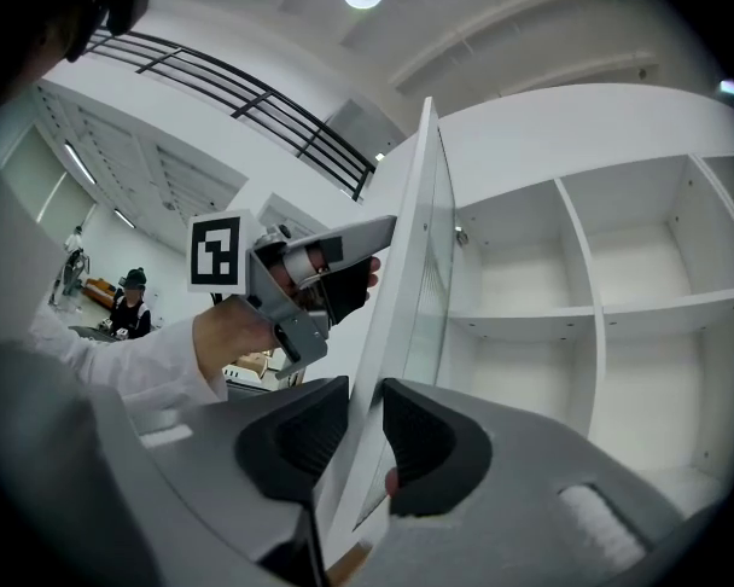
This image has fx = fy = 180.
Out of the cabinet door at 402,265 and the spot at 290,224, the one further from the camera is the spot at 290,224.
From the viewpoint of this photo, the spot at 341,123 is 254.4 cm away.
A straight line from the cabinet door at 402,265 to the spot at 488,306 would be 54.5 cm long.
The camera is separated from the spot at 391,156 by 173.0 cm.
Comparing how far the spot at 394,311 and the spot at 397,178 are from the camera, the farther is the spot at 397,178.
